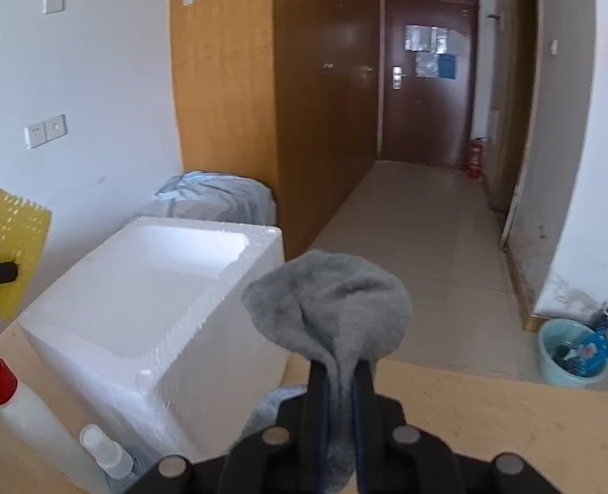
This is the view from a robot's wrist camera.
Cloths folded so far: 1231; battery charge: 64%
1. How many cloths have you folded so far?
1231 cloths
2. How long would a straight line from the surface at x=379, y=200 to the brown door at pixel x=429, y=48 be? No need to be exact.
about 1.9 m
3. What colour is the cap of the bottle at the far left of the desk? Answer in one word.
Red
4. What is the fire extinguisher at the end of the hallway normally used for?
It is used for putting out fires.
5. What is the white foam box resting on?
The white foam box is on the wooden desk.
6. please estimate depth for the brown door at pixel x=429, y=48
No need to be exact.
about 3.0 m
